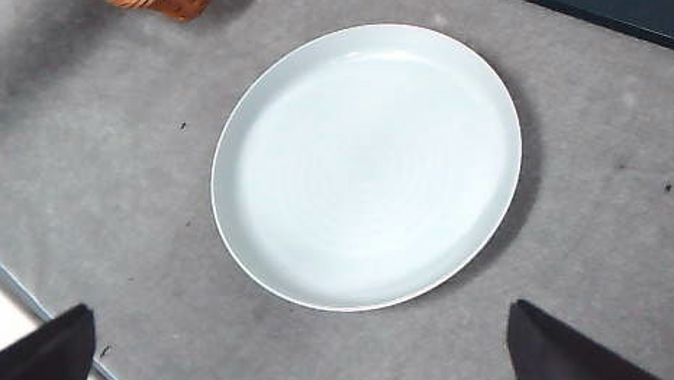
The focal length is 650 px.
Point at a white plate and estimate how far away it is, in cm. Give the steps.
Location: (368, 160)
Edges: (223, 239), (510, 95)
Size in the image = √((510 − 223)² + (239 − 95)²) = 321 px
Physical size ≈ 18.4 cm
Depth = focal length × physical size ÷ size in the image = 650 × 18.4 ÷ 321 = 37.3 cm
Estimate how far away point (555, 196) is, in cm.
34.9
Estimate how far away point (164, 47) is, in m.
0.500
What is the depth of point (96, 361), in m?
0.401
